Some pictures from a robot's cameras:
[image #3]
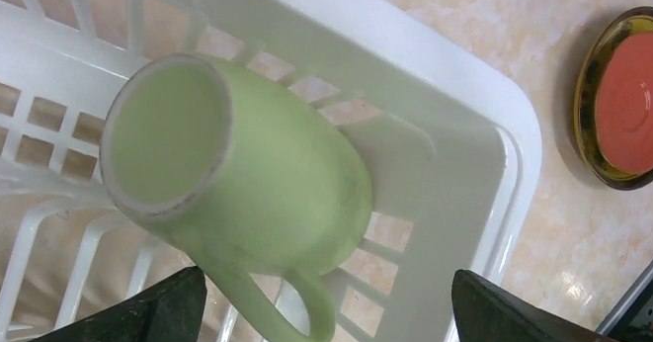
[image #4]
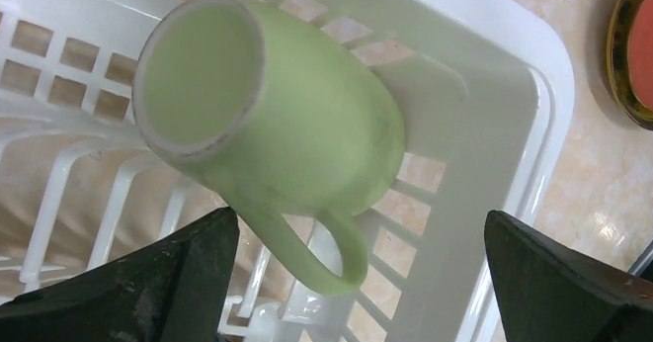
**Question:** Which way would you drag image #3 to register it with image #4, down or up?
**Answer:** Up.

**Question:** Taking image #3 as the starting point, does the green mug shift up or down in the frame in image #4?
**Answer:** Up.

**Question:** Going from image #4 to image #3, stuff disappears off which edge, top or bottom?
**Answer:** Bottom.

